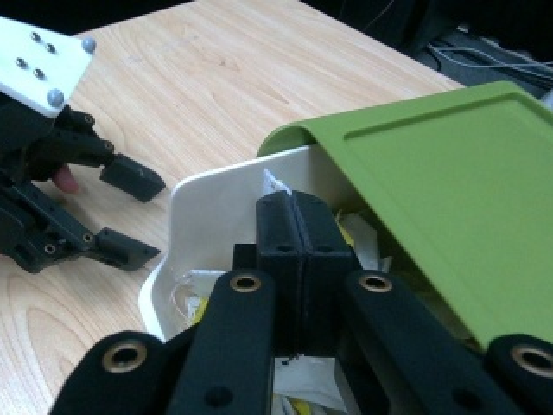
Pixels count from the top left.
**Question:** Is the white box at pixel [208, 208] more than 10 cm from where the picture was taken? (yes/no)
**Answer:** Yes

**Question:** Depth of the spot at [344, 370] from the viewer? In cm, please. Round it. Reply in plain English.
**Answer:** That's 8 cm.

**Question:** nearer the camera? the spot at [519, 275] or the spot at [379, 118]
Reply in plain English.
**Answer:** I'd say the spot at [519, 275].

